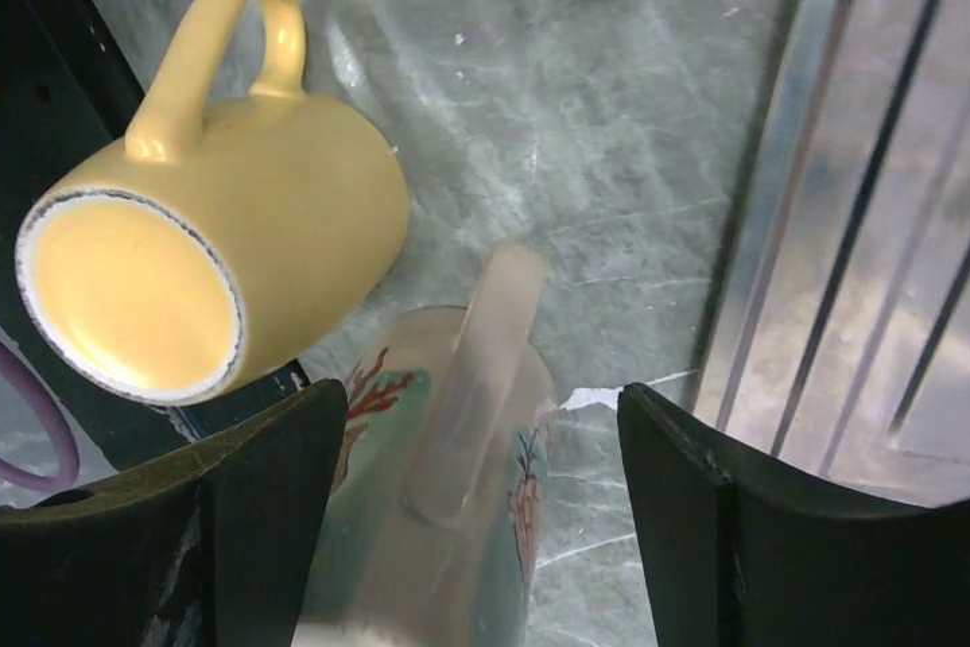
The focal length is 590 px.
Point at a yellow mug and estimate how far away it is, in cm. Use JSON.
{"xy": [213, 239], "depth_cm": 12.8}
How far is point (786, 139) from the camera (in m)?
0.198
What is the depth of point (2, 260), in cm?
24.5
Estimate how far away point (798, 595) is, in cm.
6.0
